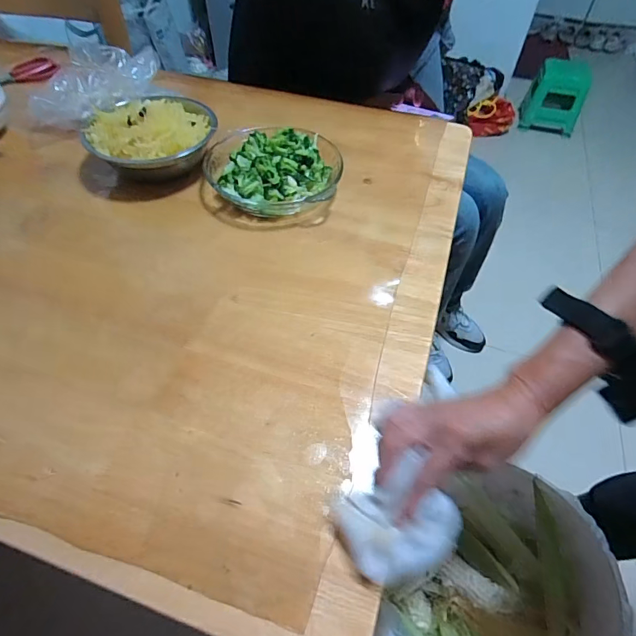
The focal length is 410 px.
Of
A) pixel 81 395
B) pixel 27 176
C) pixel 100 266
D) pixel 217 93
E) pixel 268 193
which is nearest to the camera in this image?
pixel 81 395

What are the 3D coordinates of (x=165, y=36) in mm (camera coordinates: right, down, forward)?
(-572, -1057, 1550)

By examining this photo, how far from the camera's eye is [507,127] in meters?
2.451

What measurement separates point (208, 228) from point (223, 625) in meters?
0.430

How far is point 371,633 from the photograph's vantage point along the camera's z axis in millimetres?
290

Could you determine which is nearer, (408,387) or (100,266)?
(408,387)

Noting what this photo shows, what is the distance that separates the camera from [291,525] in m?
0.329

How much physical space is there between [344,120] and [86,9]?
30.59 inches

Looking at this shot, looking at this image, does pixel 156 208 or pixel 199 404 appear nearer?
pixel 199 404

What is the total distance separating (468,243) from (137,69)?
744 mm

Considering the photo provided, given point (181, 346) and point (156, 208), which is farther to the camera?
point (156, 208)

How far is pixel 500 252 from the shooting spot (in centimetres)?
227.8

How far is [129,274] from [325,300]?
0.767 feet

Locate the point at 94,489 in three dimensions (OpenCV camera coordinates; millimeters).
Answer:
(-183, 141, 337)

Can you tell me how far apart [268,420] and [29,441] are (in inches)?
8.18

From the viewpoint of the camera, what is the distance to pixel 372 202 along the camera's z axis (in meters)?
0.598

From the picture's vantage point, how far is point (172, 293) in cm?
47.3

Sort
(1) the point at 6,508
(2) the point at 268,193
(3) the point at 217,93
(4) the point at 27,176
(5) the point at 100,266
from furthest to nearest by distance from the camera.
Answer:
(3) the point at 217,93 > (4) the point at 27,176 > (2) the point at 268,193 > (5) the point at 100,266 > (1) the point at 6,508

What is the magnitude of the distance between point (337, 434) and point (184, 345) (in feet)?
0.606

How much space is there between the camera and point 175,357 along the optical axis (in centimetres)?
42.1

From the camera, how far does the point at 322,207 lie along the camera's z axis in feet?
1.902

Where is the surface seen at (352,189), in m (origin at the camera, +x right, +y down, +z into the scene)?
(0.051, -0.191, 0.613)

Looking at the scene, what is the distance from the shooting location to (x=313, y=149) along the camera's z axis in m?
0.618
